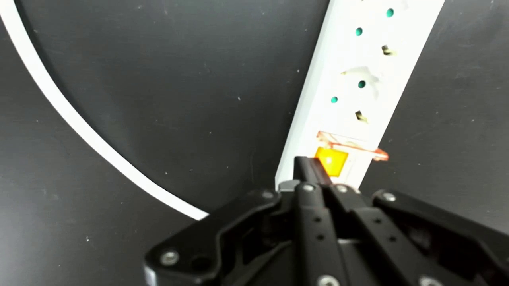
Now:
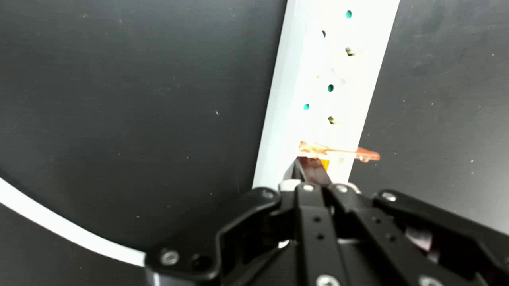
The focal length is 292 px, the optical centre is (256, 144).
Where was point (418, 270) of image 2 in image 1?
on the gripper
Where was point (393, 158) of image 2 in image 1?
[416, 167]
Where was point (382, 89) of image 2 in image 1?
[412, 97]
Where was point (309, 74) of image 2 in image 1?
[323, 76]
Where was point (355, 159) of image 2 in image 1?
[372, 162]
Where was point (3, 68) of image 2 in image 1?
[81, 43]
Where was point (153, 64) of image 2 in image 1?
[189, 51]
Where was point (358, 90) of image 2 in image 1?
[373, 96]
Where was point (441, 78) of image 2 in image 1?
[488, 93]
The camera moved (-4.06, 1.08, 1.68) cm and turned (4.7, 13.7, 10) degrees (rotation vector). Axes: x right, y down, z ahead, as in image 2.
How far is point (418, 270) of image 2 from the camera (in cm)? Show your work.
Match in image 1: it moves with the camera, so can't triangulate
Depth by eye ≈ 7.3 cm
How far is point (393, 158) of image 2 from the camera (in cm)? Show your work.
Match in image 1: (416, 167)
Lens distortion: small
Without the rotation = (416, 167) rotated by (-4.7, -13.7, -10) degrees = (339, 168)
Disparity in x = 339 − 393 = -54 px
Pixels from centre = 339 − 256 = 83 px
Depth = (focal length × move right − pixels from centre × move ahead) ÷ disparity = (292 × (-4.06) − 83 × 1.68) ÷ (-54) = (-1185.52 − 139.44) ÷ (-54) = -1324.96 ÷ (-54) = 24.5 cm
